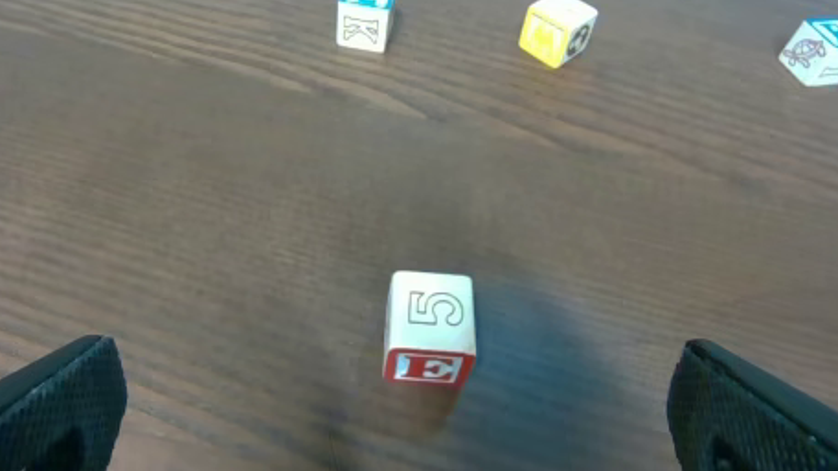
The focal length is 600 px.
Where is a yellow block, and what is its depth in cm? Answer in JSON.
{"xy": [544, 37], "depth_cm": 35.0}
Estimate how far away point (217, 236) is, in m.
0.26
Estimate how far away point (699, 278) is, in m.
0.27
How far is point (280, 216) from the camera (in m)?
0.27
